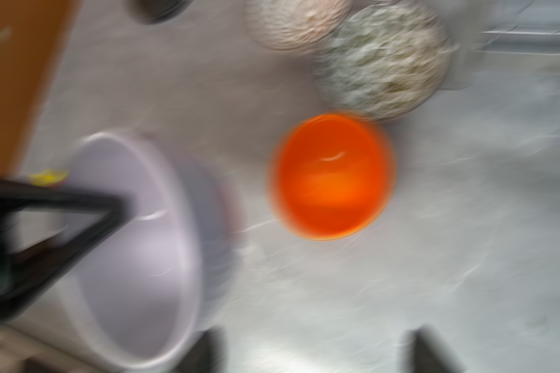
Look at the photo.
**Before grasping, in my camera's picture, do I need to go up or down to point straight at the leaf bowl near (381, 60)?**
Up in the wrist-cam view.

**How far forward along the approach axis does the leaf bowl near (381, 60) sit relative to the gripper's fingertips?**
I'd say 29.9 centimeters.

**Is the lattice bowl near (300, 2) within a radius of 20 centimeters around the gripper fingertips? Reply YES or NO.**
NO

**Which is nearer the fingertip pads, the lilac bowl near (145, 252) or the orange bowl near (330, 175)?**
My pick is the lilac bowl.

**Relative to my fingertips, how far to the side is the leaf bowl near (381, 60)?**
7.3 centimeters right to line up with the leaf bowl near (381, 60).

